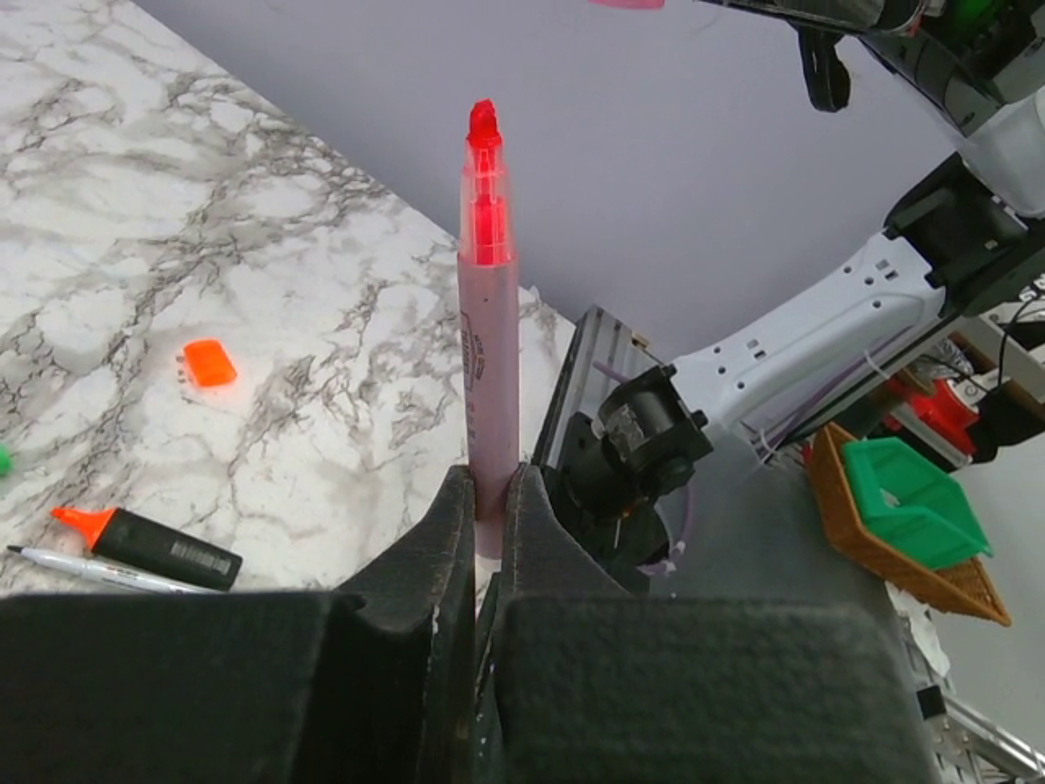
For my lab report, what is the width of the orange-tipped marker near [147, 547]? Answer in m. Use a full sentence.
The span of the orange-tipped marker near [147, 547] from edge to edge is 0.027 metres.
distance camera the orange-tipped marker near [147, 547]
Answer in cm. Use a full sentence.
The z-distance from the camera to the orange-tipped marker near [147, 547] is 34.7 centimetres.
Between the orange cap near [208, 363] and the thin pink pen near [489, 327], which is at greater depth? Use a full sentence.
Of the orange cap near [208, 363] and the thin pink pen near [489, 327], the camera is farther from the orange cap.
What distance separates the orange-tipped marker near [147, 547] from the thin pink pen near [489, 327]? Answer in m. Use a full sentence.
A straight line from the orange-tipped marker near [147, 547] to the thin pink pen near [489, 327] would be 0.316 metres long.
